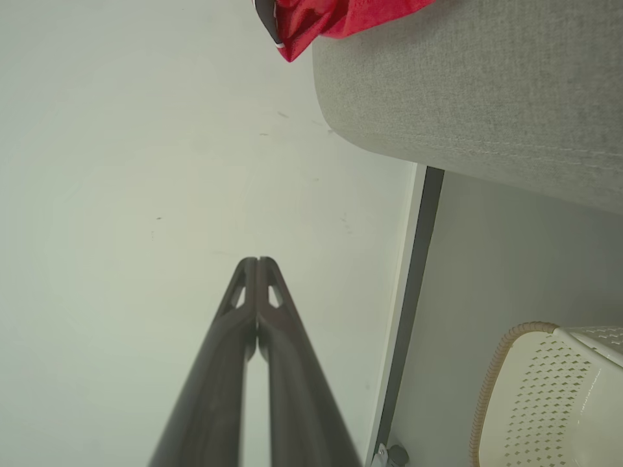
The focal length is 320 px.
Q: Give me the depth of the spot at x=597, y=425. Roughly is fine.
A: 0.44 meters
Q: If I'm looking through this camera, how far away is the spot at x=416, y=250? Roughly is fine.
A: 0.76 meters
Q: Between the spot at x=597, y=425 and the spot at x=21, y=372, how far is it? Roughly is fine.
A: 1.07 meters
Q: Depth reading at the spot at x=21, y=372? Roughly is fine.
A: 0.63 meters
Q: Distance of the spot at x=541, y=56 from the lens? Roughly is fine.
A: 0.14 meters
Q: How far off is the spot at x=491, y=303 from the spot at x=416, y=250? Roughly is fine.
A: 0.18 meters
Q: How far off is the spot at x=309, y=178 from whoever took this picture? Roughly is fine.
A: 0.62 meters
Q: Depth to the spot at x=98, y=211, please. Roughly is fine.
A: 0.55 meters
